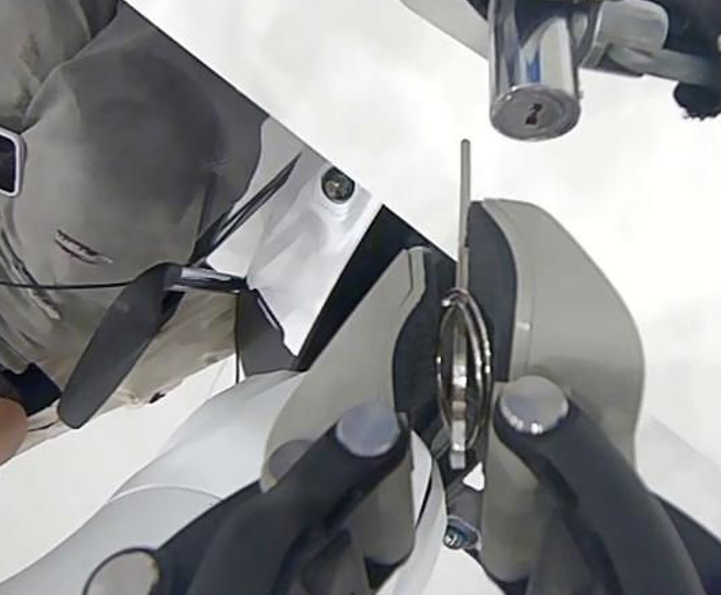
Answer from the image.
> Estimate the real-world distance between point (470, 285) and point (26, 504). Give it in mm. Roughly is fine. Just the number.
2739
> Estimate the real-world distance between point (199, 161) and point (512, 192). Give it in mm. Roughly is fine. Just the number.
404
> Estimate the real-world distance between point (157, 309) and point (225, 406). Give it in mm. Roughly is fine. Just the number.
232
